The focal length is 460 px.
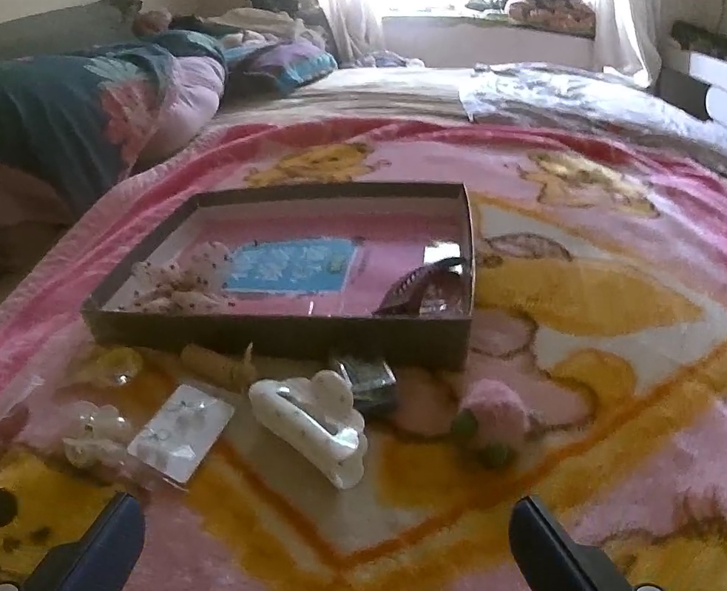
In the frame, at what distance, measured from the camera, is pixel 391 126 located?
2.353 ft

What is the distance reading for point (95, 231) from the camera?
20.86 inches

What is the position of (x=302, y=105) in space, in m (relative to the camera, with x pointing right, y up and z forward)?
(-0.148, 0.501, 1.107)

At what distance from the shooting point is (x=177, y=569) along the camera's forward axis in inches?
6.58

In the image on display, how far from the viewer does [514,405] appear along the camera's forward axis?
0.216m

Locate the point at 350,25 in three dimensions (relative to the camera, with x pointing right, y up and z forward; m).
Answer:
(-0.039, 1.620, 2.360)

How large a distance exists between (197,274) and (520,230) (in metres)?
0.304

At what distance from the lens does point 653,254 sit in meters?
0.388

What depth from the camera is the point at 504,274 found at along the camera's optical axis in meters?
0.370

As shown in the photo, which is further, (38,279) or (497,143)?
(497,143)

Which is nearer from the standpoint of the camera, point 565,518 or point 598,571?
point 598,571

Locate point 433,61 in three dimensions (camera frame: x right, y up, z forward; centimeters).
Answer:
(45.0, 146.0, 252.8)

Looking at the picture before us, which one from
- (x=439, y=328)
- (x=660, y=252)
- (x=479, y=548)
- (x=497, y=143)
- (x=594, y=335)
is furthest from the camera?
(x=497, y=143)

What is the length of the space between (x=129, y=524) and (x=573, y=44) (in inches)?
119.98

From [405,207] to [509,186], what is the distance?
0.159 metres

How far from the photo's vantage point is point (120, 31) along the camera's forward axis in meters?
1.589

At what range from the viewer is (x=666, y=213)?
46.7 centimetres

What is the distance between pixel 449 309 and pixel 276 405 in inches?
6.00

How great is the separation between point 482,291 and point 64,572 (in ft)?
1.096

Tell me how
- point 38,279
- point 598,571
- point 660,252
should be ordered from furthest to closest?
point 38,279, point 660,252, point 598,571

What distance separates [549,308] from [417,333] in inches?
4.91

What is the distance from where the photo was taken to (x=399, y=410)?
10.04 inches
